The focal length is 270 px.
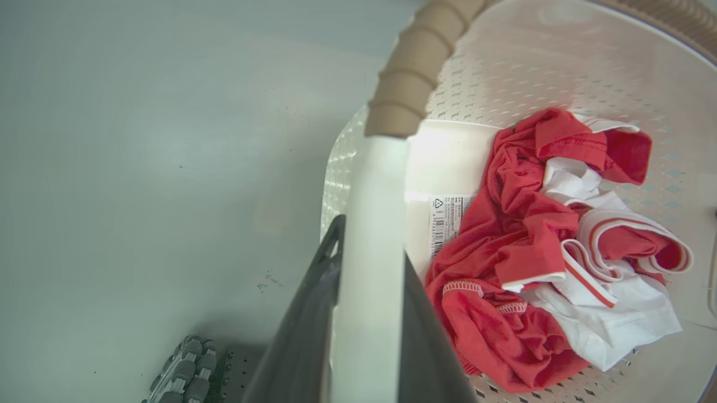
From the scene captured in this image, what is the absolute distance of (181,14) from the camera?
28.8 cm

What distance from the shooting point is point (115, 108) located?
0.287 m

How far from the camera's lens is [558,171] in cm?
20.3

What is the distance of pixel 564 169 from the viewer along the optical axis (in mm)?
202

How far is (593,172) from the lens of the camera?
19.8 centimetres

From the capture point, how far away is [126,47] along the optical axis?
275 mm

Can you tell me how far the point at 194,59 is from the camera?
29.9 cm
